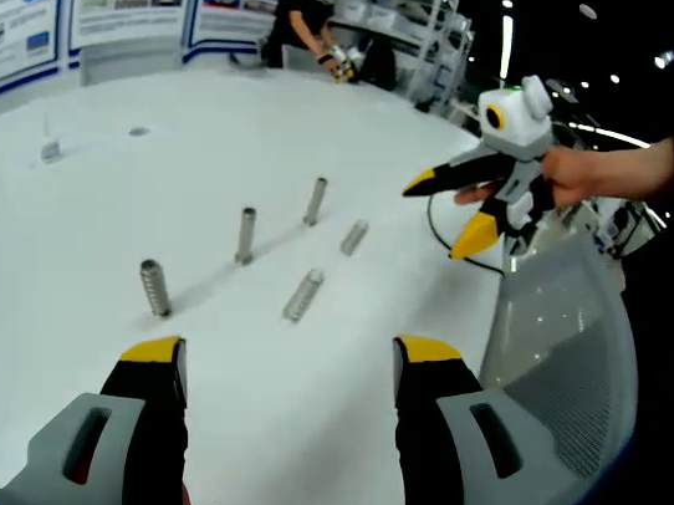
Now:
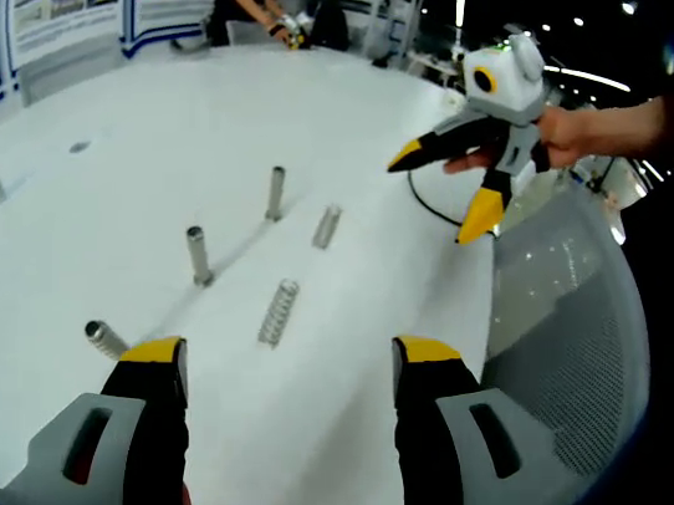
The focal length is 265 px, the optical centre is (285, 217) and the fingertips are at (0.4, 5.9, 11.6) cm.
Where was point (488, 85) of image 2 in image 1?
[497, 122]
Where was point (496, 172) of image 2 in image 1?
[495, 200]
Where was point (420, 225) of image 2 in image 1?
[432, 250]
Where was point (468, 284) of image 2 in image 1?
[469, 304]
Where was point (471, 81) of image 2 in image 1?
[484, 118]
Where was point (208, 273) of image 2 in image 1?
[248, 253]
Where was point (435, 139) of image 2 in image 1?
[448, 170]
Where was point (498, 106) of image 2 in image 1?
[504, 142]
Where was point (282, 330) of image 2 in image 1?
[304, 310]
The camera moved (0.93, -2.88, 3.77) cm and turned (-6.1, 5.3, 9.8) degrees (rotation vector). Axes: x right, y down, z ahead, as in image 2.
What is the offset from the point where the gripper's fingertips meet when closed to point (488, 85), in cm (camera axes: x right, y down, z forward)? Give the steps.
Same point in image 1: (497, 122)
Lens distortion: too large to triangulate
Estimated depth ≈ 15.5 cm
Right of the camera ≈ 17.3 cm
Down from the camera ≈ -11.3 cm
Offset = (right, down, depth) − fingertips = (17.3, -11.3, 15.5) − (0.4, 5.9, 11.6) = (16.9, -17.2, 3.9) cm
Between the fingers? no
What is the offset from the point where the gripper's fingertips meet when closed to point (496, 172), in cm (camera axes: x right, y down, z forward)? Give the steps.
Same point in image 1: (495, 200)
Lens distortion: too large to triangulate
Estimated depth ≈ 15.4 cm
Right of the camera ≈ 16.3 cm
Down from the camera ≈ -3.5 cm
Offset = (right, down, depth) − fingertips = (16.3, -3.5, 15.4) − (0.4, 5.9, 11.6) = (15.9, -9.4, 3.8) cm
Between the fingers? no
